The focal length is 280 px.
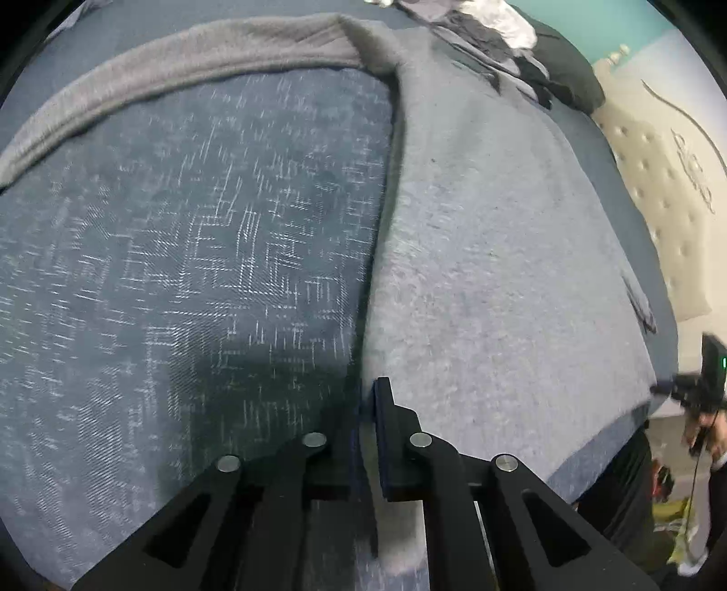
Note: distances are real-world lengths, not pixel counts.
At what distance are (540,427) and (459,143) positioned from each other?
257 mm

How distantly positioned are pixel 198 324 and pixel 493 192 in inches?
9.79

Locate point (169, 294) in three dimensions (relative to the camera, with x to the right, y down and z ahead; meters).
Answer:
(-0.102, -0.008, 0.121)

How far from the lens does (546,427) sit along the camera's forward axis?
6.96 inches

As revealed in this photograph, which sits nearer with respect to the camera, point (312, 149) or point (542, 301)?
point (312, 149)

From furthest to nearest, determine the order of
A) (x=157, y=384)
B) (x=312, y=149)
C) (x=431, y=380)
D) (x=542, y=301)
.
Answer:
(x=542, y=301) → (x=312, y=149) → (x=431, y=380) → (x=157, y=384)

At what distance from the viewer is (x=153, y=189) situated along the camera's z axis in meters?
0.13

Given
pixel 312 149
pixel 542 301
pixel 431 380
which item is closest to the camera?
pixel 431 380

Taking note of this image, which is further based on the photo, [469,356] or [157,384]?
[469,356]

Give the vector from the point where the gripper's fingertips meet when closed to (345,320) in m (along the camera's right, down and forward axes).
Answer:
(-0.011, -0.029, 0.024)

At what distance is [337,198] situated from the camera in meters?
0.17

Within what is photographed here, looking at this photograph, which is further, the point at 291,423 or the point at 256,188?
the point at 256,188

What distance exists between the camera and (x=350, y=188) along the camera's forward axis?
0.18 meters

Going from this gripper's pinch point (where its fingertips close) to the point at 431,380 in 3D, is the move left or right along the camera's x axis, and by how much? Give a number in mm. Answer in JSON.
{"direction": "right", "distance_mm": 38}

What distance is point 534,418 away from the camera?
17.3 centimetres

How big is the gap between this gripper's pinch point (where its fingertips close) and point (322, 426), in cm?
3.3

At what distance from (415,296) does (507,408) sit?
10.1 cm

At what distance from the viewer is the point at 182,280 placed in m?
0.12

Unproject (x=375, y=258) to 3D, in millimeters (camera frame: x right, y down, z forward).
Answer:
(6, -30, 166)

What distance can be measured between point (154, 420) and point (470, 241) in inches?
8.94

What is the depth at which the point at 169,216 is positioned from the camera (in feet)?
0.42

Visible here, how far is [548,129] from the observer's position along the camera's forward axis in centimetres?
36.8

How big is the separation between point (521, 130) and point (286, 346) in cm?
43.1

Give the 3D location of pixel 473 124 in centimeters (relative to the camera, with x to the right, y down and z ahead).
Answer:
(12.2, -20.9, 24.9)

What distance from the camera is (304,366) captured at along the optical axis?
0.457ft

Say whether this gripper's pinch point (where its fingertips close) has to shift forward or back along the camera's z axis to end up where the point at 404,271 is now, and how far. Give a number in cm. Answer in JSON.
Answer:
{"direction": "forward", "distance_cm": 3.4}

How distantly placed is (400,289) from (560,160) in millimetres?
433
